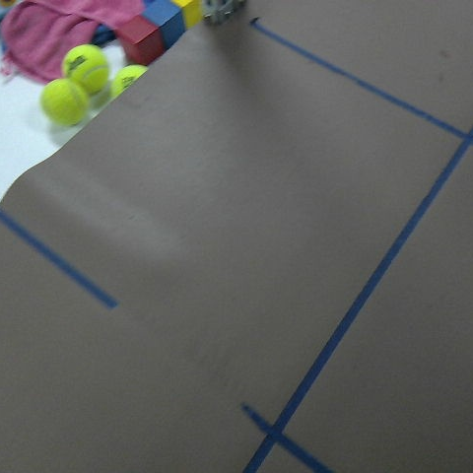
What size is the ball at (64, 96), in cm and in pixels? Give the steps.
Real size ≈ 6.5 cm
Opposite edges: (64, 79), (64, 124)
Size in the image = 124 - 79 = 45 px
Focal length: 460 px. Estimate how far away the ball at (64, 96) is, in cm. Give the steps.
Distance = focal length · real size / size in the image = 460 · 6.5 / 45 = 66.4 cm
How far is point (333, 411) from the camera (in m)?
0.43
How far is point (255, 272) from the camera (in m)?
0.49
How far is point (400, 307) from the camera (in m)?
0.48
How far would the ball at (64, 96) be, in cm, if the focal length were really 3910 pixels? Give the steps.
Distance = focal length · real size / size in the image = 3910 · 6.5 / 45 = 564.8 cm
